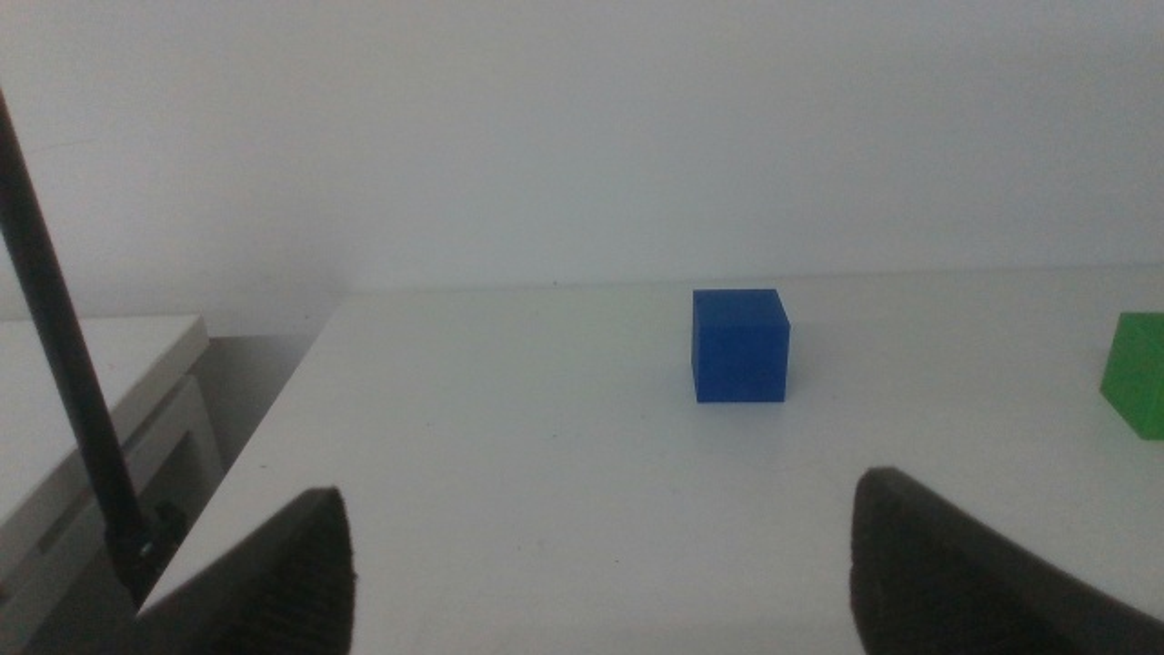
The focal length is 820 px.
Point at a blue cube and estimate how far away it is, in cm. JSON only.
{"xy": [741, 342], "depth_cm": 46.4}
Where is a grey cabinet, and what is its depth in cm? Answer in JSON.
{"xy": [153, 450], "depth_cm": 58.1}
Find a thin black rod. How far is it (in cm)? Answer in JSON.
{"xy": [68, 346], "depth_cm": 43.9}
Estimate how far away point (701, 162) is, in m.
0.601
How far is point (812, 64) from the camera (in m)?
0.567
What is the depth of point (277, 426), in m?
0.495
